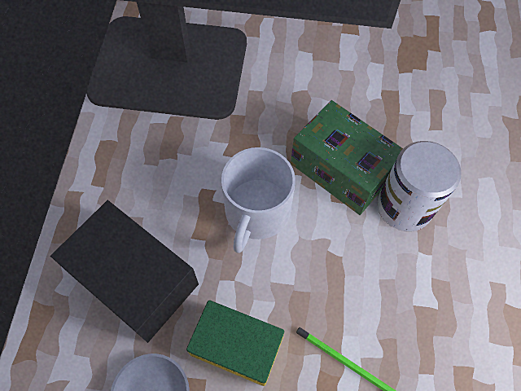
the monitor at pixel (201, 58) range from camera	77.6 centimetres.
the box at pixel (344, 155) depth value	63.7 centimetres.
the sponge at pixel (235, 342) z-depth	57.0 centimetres.
greater camera distance (the spot at (253, 169), the spot at (234, 348))	The spot at (253, 169).
distance from the monitor at pixel (201, 58) to the spot at (177, 295)	37.3 centimetres.
Distance (the sponge at pixel (235, 342), the spot at (279, 10))	40.5 centimetres.
measured depth of the spot at (147, 322)	55.7 centimetres.
